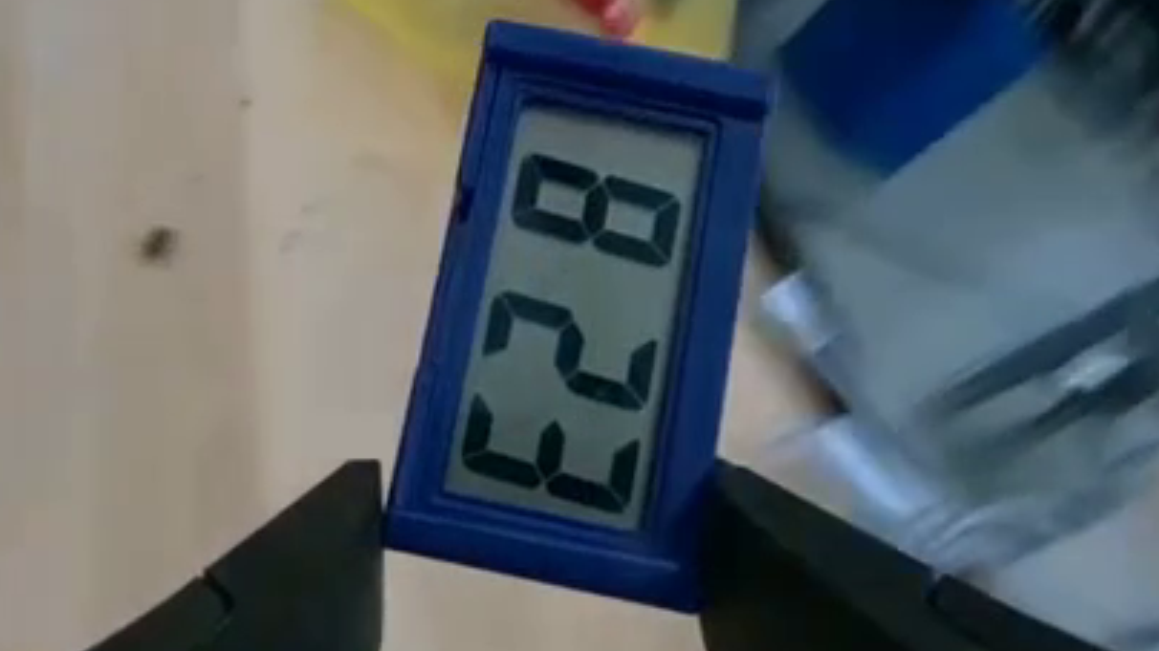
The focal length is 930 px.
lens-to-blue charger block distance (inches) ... 117.5
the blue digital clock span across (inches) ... 1.3
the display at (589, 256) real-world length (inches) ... 1.8
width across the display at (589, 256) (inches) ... 0.8
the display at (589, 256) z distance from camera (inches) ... 4.0
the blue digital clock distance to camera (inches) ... 3.9
